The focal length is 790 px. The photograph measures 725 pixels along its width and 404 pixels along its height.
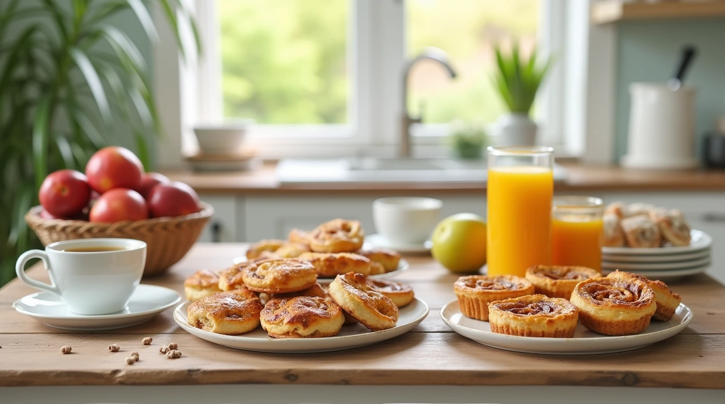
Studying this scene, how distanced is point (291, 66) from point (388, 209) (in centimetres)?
182

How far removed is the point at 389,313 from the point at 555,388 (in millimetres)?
233

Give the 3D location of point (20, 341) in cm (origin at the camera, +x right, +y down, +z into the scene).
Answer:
(-46, 19, 105)

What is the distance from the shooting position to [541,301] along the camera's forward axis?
104 centimetres

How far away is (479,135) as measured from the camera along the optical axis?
3000 millimetres

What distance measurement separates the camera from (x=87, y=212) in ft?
4.78

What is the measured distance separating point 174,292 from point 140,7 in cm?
137

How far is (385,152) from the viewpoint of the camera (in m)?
3.35

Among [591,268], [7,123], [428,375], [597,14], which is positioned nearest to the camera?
[428,375]

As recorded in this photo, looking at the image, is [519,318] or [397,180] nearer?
[519,318]

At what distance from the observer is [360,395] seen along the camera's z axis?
947 millimetres

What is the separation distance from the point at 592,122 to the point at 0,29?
7.12ft

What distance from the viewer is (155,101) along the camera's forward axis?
10.0ft

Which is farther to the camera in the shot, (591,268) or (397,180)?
(397,180)

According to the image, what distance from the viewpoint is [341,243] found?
1.34 metres

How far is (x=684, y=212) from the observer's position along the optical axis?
2572 mm

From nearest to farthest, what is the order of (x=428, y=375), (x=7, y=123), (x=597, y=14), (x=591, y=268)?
(x=428, y=375) < (x=591, y=268) < (x=7, y=123) < (x=597, y=14)

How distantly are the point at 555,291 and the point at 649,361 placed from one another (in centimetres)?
19

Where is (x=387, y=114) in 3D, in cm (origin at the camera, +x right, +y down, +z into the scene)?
(11, -37, 332)

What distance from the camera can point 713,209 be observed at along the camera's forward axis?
257 centimetres

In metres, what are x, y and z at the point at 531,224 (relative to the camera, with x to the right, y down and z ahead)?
(0.28, 0.04, 1.28)

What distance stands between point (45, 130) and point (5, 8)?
1.10 metres

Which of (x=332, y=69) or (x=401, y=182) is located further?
(x=332, y=69)
